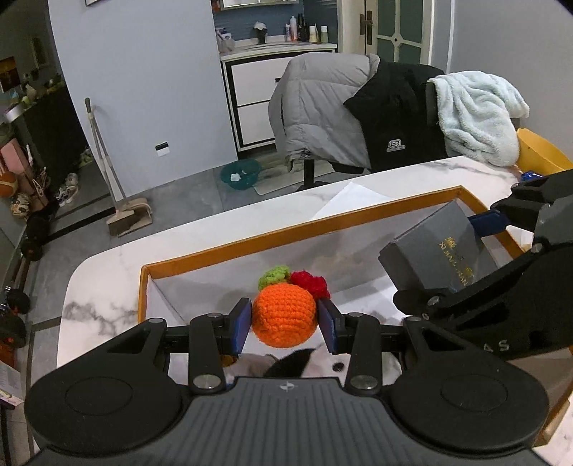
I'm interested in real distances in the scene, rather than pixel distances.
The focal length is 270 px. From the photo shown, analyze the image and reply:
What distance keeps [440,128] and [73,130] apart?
120.18 inches

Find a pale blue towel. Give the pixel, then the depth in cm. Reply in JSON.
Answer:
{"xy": [476, 111], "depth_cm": 40.8}

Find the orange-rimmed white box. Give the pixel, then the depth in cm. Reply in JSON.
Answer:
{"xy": [287, 231], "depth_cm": 18.1}

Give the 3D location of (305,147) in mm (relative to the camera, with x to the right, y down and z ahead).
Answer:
(57, -249, 700)

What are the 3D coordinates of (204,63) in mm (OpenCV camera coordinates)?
(-420, -923, 1138)

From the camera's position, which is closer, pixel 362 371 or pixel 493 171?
pixel 362 371

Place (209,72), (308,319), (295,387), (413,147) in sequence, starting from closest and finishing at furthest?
1. (295,387)
2. (308,319)
3. (413,147)
4. (209,72)

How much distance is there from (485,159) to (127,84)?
1.50 m

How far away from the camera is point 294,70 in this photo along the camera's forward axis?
62.4 centimetres

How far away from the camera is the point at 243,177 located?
147.5 centimetres

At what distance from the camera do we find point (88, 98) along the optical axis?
3.051 ft

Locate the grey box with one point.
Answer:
(435, 251)

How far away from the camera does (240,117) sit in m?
1.47

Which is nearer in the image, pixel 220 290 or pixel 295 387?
pixel 295 387

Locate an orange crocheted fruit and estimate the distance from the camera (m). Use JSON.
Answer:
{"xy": [285, 315], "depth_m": 0.120}

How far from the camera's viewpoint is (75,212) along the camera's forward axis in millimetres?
1581

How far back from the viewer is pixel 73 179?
72.21 inches

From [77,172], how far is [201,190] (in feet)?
5.75

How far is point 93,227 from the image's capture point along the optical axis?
1.42 meters

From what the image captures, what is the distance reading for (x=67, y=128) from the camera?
1838mm

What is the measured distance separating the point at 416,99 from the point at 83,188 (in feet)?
7.98
